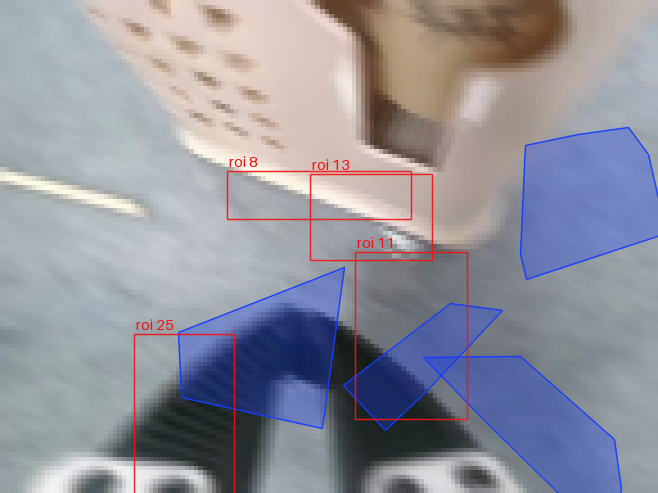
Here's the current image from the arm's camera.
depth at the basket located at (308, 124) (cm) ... 14
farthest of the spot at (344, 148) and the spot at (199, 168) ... spot at (199, 168)
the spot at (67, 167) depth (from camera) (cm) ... 22
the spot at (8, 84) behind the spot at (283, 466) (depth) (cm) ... 6
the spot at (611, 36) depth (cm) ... 8
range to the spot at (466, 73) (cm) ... 10
